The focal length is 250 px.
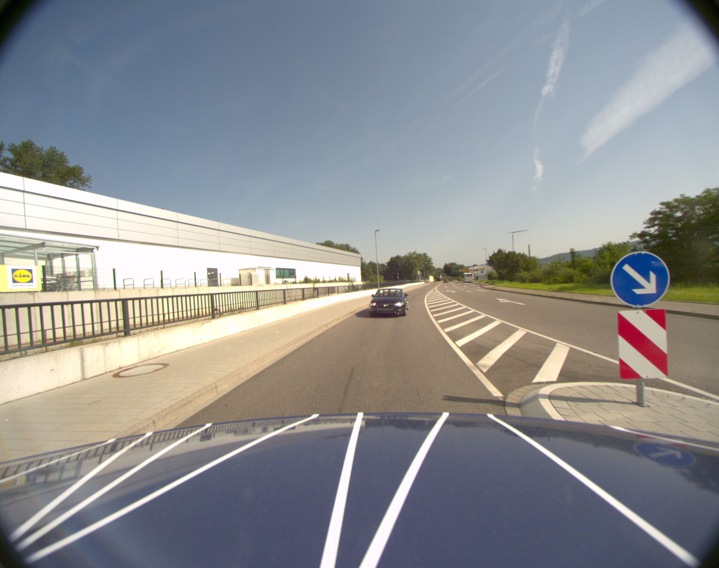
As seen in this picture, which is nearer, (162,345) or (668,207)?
(162,345)

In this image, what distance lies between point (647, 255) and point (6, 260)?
4729 centimetres

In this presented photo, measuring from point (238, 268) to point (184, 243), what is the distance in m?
6.34

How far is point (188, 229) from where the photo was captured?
23194 mm

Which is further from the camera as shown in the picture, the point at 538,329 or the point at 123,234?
the point at 123,234

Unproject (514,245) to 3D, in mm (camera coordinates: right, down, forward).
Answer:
(31561, -8415, 51993)

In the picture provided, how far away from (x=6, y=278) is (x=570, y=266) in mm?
47484

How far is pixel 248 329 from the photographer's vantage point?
9030 millimetres

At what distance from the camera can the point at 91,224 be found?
56.0 ft

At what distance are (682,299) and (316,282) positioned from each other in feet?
105

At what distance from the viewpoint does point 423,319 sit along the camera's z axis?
11040mm

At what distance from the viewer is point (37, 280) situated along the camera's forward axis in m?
10.1

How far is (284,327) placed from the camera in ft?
33.9

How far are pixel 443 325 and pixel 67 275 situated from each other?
1933cm

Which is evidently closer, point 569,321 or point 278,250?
point 569,321

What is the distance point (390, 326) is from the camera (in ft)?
31.9

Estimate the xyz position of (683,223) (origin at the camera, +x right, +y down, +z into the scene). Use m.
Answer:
(23.69, -4.61, 18.54)

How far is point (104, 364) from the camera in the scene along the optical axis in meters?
4.59

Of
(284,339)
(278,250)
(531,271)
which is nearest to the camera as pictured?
(284,339)

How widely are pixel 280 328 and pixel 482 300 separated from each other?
14733mm

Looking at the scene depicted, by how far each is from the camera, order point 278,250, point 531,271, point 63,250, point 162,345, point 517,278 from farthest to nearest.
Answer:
point 517,278 → point 531,271 → point 278,250 → point 63,250 → point 162,345

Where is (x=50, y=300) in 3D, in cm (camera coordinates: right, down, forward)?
(-1280, 56, 1042)

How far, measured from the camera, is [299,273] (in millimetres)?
39288
